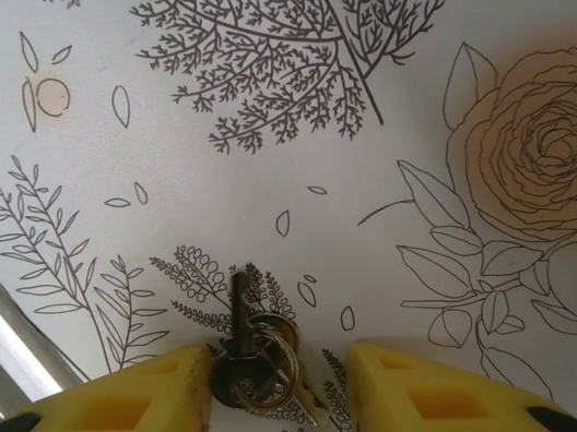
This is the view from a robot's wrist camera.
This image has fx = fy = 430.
measured depth of the surface at (x=275, y=94): 8.1 centimeters
distance from camera to the surface at (x=380, y=228): 8.7 centimeters
the surface at (x=497, y=200) camera distance: 8.5 centimeters
depth at the surface at (x=12, y=227): 8.8 centimeters
the surface at (x=287, y=82) depth: 8.1 centimeters
the surface at (x=497, y=200) ↔ the surface at (x=8, y=270) distance: 10.3 centimeters
Distance (the surface at (x=287, y=82), the surface at (x=275, y=94)): 0.3 centimeters
